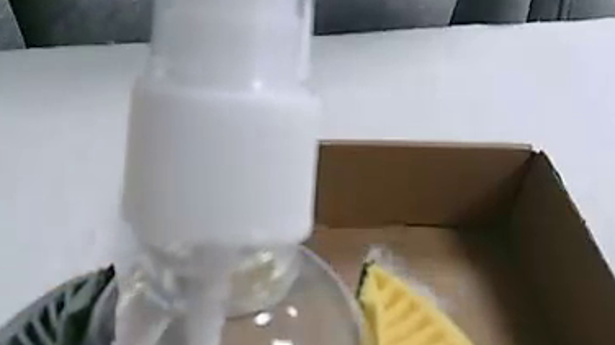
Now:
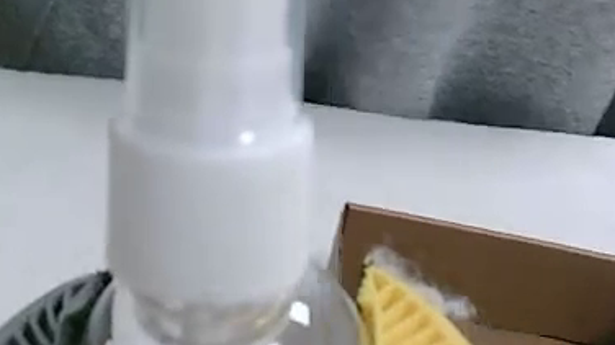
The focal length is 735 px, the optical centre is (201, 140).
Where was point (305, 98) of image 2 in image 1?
hidden
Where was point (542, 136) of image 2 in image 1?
[401, 35]
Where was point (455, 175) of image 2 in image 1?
[324, 90]
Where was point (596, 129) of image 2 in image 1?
[450, 20]
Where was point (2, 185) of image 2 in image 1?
out of view
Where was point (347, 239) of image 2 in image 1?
hidden
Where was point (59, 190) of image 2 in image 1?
out of view
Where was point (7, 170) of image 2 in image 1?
out of view
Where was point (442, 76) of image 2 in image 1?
out of view
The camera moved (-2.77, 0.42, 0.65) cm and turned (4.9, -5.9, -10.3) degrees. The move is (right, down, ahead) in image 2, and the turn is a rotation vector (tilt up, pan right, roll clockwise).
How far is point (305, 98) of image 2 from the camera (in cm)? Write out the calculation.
Match in image 1: hidden, so can't triangulate
Estimated depth ≈ 48.8 cm
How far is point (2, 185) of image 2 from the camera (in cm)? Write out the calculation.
Match in image 1: out of view, so can't triangulate
Estimated depth ≈ 37.4 cm
